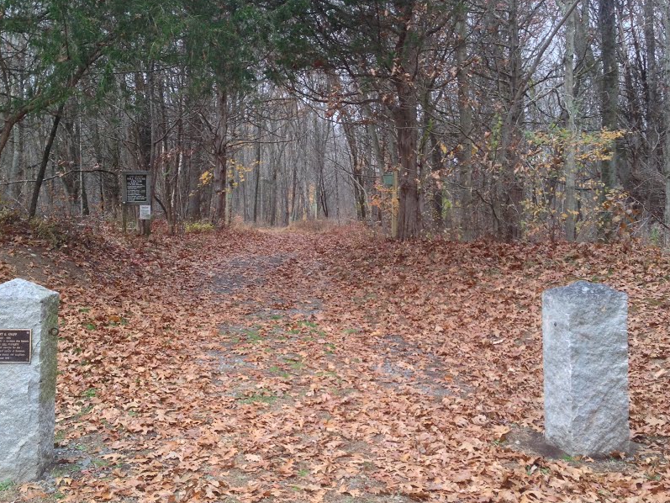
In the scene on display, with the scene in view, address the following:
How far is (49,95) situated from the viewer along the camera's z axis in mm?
10797

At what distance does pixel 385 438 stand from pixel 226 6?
10.0 metres

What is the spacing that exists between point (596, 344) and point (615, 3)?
16.7 m

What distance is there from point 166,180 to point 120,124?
251 cm

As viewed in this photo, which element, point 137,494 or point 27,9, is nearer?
point 137,494

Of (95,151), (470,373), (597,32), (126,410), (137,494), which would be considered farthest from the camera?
(95,151)

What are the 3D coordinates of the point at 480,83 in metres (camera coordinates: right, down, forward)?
(3.94, -4.56, 17.02)

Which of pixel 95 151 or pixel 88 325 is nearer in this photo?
pixel 88 325

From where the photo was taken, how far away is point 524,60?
16.2 m

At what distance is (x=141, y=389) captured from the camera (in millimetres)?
7170

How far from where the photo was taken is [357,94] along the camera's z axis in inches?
605

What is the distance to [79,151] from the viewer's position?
75.2 ft

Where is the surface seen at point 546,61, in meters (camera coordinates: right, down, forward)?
(7.17, -6.43, 21.32)

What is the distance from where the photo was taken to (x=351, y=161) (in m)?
33.3

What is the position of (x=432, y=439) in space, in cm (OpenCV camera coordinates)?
(91, 177, 589)

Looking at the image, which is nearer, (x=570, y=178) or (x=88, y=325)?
(x=88, y=325)

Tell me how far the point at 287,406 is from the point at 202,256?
12341 millimetres

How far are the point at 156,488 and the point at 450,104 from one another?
15.3m

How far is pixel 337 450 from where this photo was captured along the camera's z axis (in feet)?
18.5

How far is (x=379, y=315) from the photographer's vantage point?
37.5 ft

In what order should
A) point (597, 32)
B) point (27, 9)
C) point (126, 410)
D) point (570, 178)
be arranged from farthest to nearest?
point (597, 32) > point (570, 178) > point (27, 9) > point (126, 410)

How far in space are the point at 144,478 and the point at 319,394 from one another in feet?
8.50

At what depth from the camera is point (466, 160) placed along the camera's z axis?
16.2 metres
